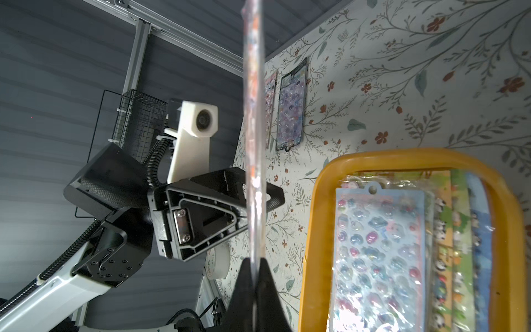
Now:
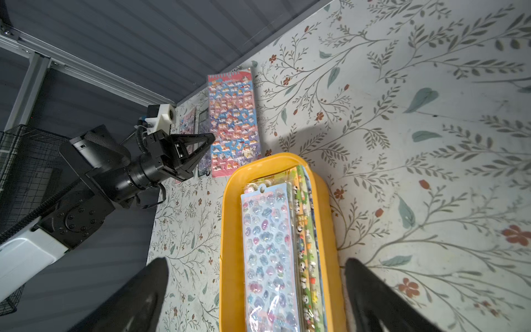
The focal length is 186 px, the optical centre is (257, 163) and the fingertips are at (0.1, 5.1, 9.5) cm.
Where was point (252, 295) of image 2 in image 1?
[340, 312]
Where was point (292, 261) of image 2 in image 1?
[420, 308]
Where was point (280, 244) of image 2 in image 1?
[397, 274]
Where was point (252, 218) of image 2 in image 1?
[351, 222]
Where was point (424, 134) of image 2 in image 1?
out of view
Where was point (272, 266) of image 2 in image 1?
[380, 296]
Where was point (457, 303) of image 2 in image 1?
out of view
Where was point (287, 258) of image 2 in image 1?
[410, 299]
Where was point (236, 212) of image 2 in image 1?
[328, 209]
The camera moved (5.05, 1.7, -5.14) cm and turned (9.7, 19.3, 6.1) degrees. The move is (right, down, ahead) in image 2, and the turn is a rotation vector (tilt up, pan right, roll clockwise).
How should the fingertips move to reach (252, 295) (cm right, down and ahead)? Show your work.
Same point in image 1: (340, 312)
Lens distortion: small
With the camera's turn undone = (340, 312) rotated by (-9.7, -19.3, -6.1) degrees = (297, 344)
Parallax in y = 344 - 295 = 49 px
Pixels from centre = 344 - 163 = 181 px
Depth = (focal length * move down - pixels from centre * move ahead) / parallax = (186 * 1.7 - 181 * (-5.14)) / 49 = (316.2 - (-930.34)) / 49 = 1246.54 / 49 = 25.4 cm
Right of the camera ≈ -0.7 cm
Down from the camera ≈ 16.8 cm
Offset = (right, down, depth) - fingertips = (-0.7, 16.8, 25.4) - (0.1, 5.1, 9.5) = (-0.8, 11.7, 15.9) cm
Between the fingers? no
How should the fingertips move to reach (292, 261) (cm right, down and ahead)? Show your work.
Same point in image 1: (420, 308)
Lens distortion: small
With the camera's turn undone = (420, 308) rotated by (-9.7, -19.3, -6.1) degrees = (358, 310)
Parallax in x = 358 - 292 = 66 px
Pixels from centre = 358 - 257 = 101 px
Depth = (focal length * move right - pixels from centre * move ahead) / parallax = (186 * 5.05 - 101 * (-5.14)) / 66 = (939.3 - (-519.14)) / 66 = 1458.44 / 66 = 22.1 cm
Right of the camera ≈ 4.2 cm
Down from the camera ≈ 10.9 cm
Offset = (right, down, depth) - fingertips = (4.2, 10.9, 22.1) - (0.1, 5.1, 9.5) = (4.1, 5.8, 12.6) cm
Between the fingers? no
